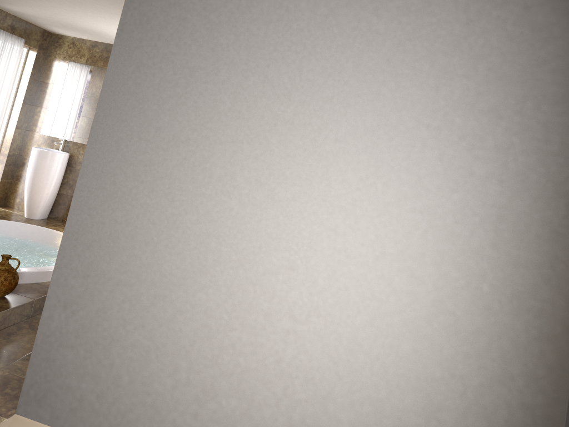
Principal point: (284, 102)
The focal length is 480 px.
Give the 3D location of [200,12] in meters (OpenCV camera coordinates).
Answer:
(-0.43, -0.46, 2.43)

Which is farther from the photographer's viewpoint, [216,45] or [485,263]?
[216,45]

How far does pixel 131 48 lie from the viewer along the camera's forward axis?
2460 mm

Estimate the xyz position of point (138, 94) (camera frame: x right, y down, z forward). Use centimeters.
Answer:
(-73, -4, 241)

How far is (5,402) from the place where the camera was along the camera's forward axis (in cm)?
233

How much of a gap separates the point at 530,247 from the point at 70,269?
2110 mm

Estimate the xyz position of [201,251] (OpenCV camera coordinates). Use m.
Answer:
(-0.39, 0.69, 2.24)

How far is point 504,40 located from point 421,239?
3.16ft

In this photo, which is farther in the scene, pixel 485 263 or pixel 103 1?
pixel 103 1

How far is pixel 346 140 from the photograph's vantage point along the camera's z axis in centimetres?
221

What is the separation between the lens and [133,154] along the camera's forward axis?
7.77 feet

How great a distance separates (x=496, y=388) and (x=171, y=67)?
2.01m

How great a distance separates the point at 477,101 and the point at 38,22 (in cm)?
594

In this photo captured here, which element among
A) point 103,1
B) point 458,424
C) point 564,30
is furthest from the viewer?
point 103,1

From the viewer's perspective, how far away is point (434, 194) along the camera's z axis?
83.2 inches

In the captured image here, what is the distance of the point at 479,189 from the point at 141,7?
185cm

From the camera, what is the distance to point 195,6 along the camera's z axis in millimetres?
2435

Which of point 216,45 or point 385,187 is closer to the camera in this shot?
point 385,187

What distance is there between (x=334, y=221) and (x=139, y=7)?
1453mm

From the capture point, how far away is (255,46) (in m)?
2.35

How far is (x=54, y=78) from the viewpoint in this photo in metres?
6.80

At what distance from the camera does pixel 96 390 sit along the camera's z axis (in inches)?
87.5

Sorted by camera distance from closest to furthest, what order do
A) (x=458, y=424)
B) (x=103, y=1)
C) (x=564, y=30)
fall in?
(x=458, y=424) < (x=564, y=30) < (x=103, y=1)
